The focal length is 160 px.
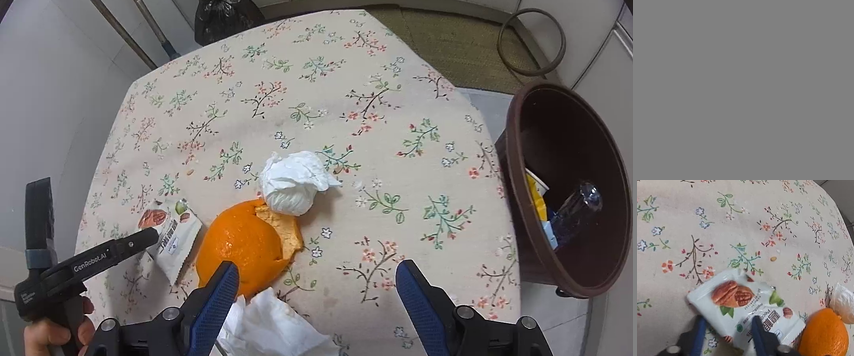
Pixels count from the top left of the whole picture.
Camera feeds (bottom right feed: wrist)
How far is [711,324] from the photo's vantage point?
0.374 feet

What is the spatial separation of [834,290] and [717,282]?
0.169 m

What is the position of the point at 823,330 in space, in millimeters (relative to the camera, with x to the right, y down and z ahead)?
(87, 65, 143)

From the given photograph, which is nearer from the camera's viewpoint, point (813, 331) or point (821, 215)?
point (813, 331)

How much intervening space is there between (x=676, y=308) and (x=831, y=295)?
0.655ft

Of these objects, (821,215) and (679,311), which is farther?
(821,215)

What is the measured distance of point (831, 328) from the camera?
14.1 cm

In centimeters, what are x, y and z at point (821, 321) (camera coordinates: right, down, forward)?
(8.8, 5.8, 15.4)

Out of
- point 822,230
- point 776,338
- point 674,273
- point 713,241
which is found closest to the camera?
point 776,338

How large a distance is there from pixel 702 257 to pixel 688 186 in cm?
7.8

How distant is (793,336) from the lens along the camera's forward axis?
13.5 centimetres

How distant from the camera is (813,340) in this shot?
141mm

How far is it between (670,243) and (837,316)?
0.644 ft

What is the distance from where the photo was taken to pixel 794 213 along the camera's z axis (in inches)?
8.33

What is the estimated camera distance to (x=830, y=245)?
24.8cm

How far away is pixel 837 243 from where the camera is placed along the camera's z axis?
27.0 cm

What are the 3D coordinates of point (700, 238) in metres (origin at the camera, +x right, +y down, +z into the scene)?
(-0.040, -0.027, 0.133)

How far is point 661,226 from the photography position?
0.117 metres

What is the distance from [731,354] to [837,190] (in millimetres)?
955

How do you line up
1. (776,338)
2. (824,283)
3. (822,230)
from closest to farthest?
(776,338) < (824,283) < (822,230)

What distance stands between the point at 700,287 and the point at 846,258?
301mm

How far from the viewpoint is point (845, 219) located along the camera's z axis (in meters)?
0.881

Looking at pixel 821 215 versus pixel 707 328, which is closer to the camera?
pixel 707 328
